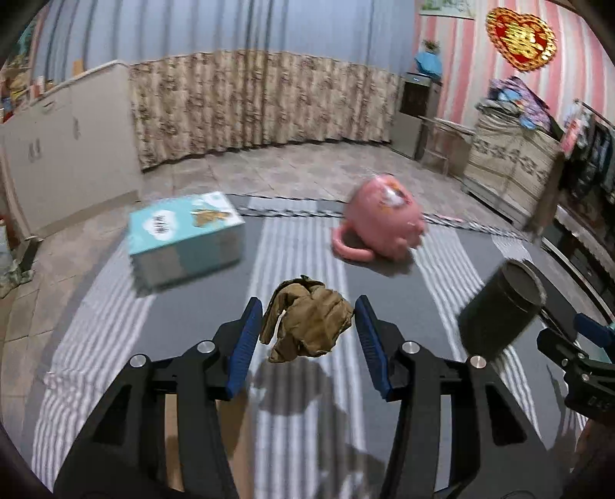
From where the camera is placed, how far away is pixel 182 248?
186mm

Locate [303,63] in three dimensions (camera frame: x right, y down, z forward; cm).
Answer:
(-3.3, -169.6, 175.9)

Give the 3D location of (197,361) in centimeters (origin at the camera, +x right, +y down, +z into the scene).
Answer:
(-3.5, 3.7, 6.2)

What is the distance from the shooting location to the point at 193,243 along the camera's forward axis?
191 millimetres

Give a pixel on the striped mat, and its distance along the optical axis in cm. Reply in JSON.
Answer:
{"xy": [300, 422], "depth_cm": 11.7}

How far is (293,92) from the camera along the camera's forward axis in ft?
6.274

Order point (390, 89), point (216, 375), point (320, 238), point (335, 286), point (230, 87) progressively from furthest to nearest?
point (390, 89) > point (230, 87) > point (320, 238) > point (335, 286) > point (216, 375)

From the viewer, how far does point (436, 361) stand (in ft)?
0.201

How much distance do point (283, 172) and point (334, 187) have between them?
0.412m

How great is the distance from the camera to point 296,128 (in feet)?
7.174

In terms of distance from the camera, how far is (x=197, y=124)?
1.675m

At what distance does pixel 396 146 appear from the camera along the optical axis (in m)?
2.550

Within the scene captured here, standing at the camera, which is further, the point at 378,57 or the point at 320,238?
the point at 378,57

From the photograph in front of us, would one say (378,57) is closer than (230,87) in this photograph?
No

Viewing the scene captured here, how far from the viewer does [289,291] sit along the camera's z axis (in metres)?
0.112

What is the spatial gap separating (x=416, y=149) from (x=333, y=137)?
3.157 feet

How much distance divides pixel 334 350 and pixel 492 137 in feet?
7.243

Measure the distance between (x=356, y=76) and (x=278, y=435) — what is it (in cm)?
276.3
